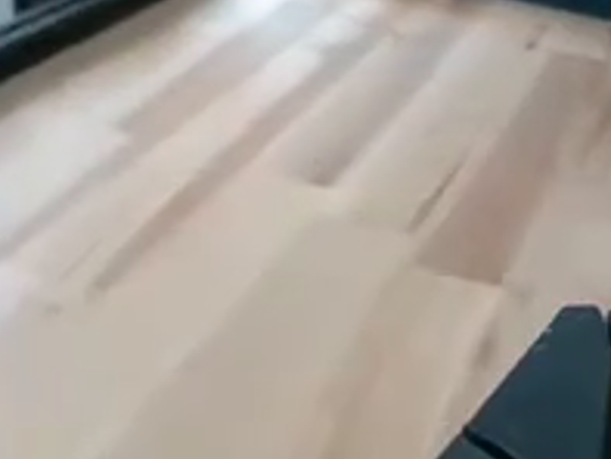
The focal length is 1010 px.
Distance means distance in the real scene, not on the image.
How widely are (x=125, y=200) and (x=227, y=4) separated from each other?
10.52 inches

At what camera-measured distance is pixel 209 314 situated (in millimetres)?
395

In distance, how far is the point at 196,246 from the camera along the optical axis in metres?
0.44

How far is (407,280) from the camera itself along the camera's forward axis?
0.42m

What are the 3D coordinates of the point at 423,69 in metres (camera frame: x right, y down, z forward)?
(0.074, -0.099, 0.616)

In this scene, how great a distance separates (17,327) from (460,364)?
159 millimetres

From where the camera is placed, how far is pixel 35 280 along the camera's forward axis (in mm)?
411

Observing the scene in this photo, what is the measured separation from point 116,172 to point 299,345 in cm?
15.2

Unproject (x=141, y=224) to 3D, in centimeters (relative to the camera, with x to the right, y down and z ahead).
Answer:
(-6.7, -0.2, 44.9)

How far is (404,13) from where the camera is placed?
70.0 centimetres

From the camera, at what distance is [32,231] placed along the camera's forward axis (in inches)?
17.41

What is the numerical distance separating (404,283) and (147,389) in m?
0.11

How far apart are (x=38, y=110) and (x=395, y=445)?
0.29m

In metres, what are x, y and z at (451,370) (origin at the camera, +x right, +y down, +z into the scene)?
(0.054, 0.051, 0.366)

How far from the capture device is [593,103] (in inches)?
22.89

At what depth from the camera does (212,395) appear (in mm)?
355

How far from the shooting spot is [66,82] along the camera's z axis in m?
0.57
